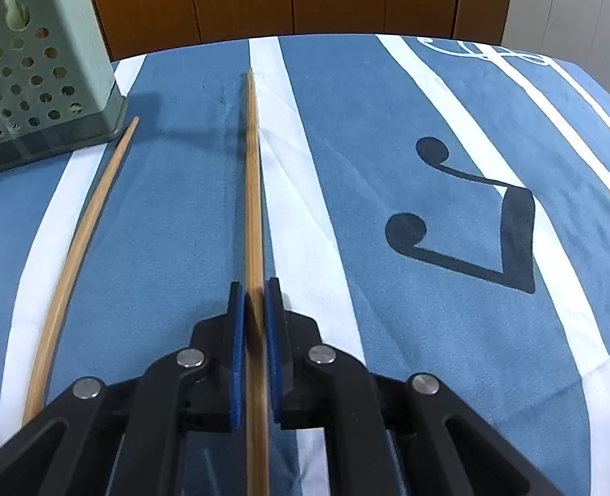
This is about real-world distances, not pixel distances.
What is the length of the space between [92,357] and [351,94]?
0.739 ft

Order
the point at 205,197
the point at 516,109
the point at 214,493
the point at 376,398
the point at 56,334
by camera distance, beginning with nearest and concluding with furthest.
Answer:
the point at 376,398
the point at 214,493
the point at 56,334
the point at 205,197
the point at 516,109

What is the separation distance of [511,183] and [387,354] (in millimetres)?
134

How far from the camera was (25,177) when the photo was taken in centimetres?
16.9

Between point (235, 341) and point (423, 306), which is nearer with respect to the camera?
point (235, 341)

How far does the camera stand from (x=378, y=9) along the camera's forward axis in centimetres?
112.6

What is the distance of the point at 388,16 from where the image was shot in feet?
3.798

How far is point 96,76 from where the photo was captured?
158mm

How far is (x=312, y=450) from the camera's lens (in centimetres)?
10.1

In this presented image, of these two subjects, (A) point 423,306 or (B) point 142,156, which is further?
(B) point 142,156

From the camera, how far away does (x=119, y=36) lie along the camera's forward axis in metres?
0.950

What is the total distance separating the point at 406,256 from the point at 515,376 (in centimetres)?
7.5

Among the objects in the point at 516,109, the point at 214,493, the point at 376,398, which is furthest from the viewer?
the point at 516,109

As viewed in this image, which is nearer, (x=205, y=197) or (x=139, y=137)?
(x=205, y=197)

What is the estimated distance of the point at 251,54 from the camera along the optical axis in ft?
0.835

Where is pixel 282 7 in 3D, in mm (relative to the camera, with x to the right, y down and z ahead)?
(-54, -917, 1051)

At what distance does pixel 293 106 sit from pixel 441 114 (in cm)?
10.7

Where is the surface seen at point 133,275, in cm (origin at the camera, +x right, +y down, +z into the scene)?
(-7.5, 1.4, 13.5)

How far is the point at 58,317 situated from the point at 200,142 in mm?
127

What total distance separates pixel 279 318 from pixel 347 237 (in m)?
0.066

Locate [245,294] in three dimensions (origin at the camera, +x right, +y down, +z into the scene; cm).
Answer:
(-2.3, 1.8, 12.8)

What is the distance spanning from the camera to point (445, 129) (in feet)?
0.664

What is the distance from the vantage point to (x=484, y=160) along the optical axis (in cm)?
18.6
